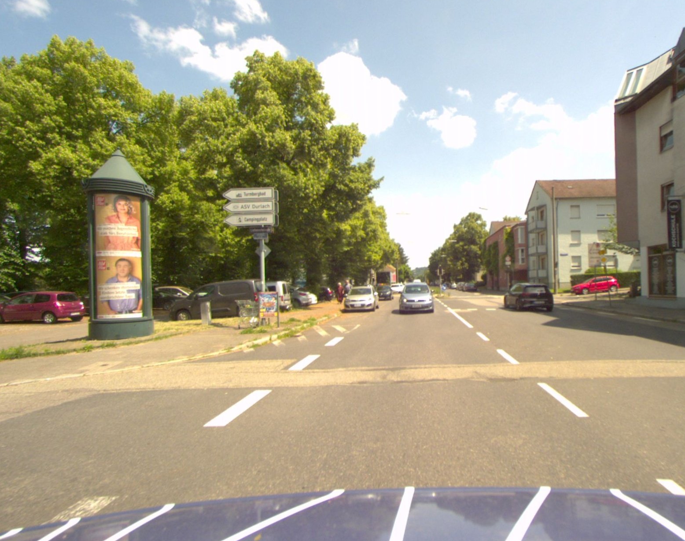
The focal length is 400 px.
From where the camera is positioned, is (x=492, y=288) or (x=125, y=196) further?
(x=492, y=288)

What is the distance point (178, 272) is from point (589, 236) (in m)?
40.2

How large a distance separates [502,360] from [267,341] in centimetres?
679

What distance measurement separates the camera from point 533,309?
17.5m

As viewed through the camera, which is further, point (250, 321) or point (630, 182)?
point (630, 182)

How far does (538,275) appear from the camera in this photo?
4178 centimetres

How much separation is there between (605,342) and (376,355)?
661 centimetres

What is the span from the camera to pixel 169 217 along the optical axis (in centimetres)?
3495

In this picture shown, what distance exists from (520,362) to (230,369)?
20.3 feet

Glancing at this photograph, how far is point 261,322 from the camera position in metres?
17.6

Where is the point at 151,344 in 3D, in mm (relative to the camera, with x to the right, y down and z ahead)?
(-5012, 2045, 11897)

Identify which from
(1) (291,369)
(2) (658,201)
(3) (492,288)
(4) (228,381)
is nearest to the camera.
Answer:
(4) (228,381)

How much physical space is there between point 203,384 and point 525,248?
163 feet

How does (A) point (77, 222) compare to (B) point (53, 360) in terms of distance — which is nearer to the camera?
(B) point (53, 360)

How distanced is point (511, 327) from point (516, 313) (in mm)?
7273

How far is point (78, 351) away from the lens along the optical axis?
11.5 m

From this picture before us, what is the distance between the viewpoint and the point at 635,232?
18.8 meters

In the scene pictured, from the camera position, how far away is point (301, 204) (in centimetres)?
2002

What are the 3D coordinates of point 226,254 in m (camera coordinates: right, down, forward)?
(-10.81, -1.52, 41.97)

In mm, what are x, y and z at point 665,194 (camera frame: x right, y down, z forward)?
(15366, -3628, 16823)

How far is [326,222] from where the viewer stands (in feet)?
82.0

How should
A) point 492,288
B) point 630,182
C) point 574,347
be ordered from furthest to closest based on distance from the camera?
point 492,288, point 630,182, point 574,347

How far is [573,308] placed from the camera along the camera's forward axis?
870 inches
